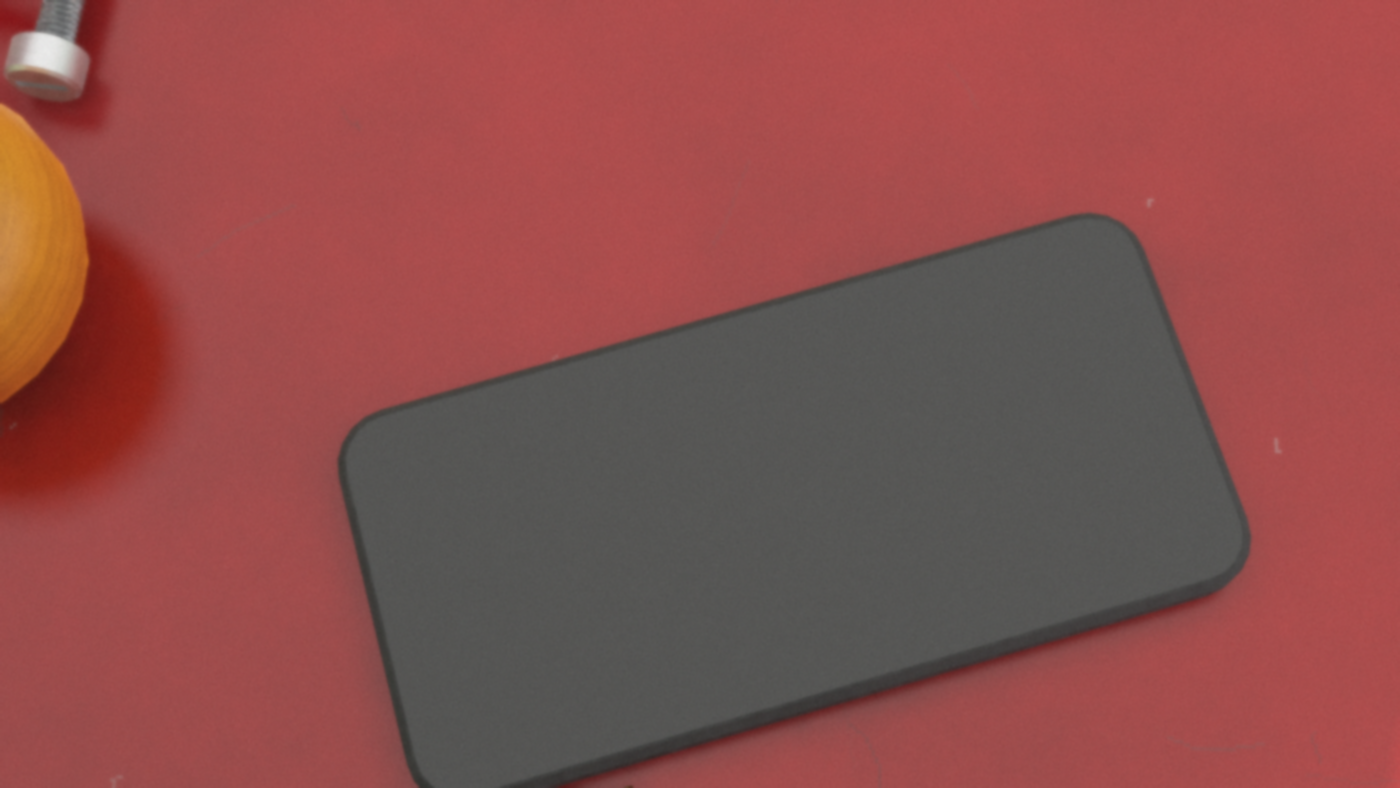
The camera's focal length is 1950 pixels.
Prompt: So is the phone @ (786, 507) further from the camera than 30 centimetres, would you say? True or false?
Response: true

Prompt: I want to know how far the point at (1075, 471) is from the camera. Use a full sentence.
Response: In this image, the depth of the point at (1075, 471) is roughly 35.8 centimetres.

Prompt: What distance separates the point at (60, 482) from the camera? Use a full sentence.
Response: From the viewpoint of this photo, the point at (60, 482) is 37.3 centimetres away.

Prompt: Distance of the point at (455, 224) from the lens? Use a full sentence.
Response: The estimated depth of the point at (455, 224) from the camera is 38.6 centimetres.

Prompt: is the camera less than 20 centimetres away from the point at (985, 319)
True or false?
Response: false

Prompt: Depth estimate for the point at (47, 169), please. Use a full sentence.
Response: The range from the camera to the point at (47, 169) is 35.0 centimetres.

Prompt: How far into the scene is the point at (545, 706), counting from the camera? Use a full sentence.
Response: Relative to the camera, the point at (545, 706) sits at a depth of 34.8 centimetres.

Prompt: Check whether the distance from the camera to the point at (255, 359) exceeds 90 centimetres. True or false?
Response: false

